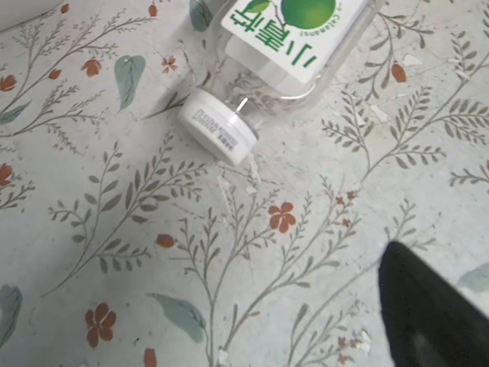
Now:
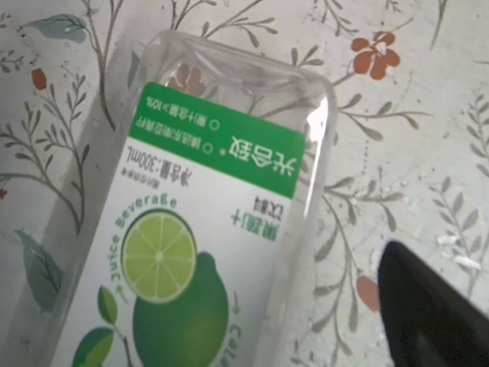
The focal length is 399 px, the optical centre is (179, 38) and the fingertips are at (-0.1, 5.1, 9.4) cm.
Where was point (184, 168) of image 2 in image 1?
out of view
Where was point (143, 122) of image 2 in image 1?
out of view
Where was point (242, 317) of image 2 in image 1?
[341, 12]
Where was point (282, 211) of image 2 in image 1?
out of view
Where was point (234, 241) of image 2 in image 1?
out of view
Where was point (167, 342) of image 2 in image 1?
[298, 12]
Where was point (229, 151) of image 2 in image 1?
out of view
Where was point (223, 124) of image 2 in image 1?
out of view
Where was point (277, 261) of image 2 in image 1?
out of view
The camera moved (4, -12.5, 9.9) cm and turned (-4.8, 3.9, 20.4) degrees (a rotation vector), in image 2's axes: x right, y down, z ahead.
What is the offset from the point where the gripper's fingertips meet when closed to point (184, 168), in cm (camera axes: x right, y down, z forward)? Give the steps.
Same point in image 1: out of view, so can't triangulate
Depth by eye: about 11.9 cm
Right of the camera: about 0.2 cm
Down from the camera: about 3.6 cm
From the fingertips = (right, down, depth) - fingertips = (0.2, 3.6, 11.9) - (-0.1, 5.1, 9.4) = (0.3, -1.5, 2.5) cm
Between the fingers? no
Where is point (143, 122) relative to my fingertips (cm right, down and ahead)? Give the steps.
Same point in image 1: out of view, so can't triangulate
Depth by eye: about 12.5 cm
Right of the camera = (x - centre x) * depth / focal length = (143 - 179) * 12.5 / 399 = -1.1 cm
Down from the camera = (y - centre y) * depth / focal length = (122 - 38) * 12.5 / 399 = 2.6 cm
From the fingertips = (right, down, depth) - fingertips = (-1.1, 2.6, 12.5) - (-0.1, 5.1, 9.4) = (-1.0, -2.5, 3.1) cm
Between the fingers? no
